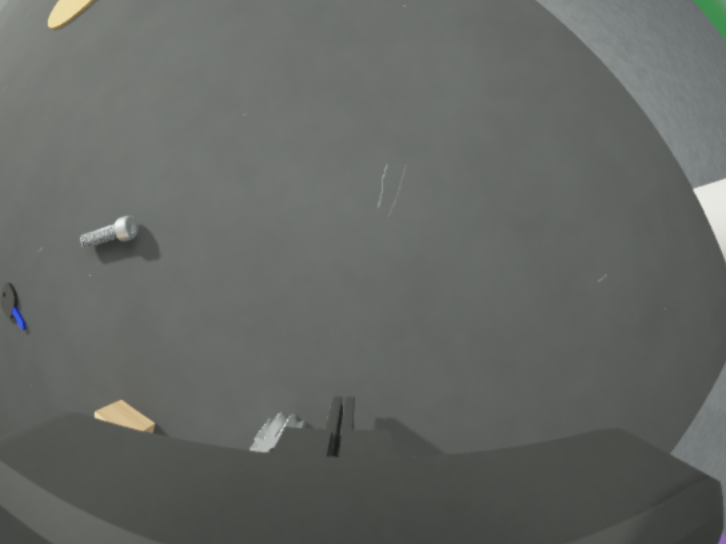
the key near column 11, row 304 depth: 137 millimetres
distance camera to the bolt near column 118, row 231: 130 millimetres
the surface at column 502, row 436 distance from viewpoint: 136 millimetres
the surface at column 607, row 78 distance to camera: 147 millimetres
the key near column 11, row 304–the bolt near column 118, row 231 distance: 136 millimetres
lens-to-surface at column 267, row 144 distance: 144 millimetres
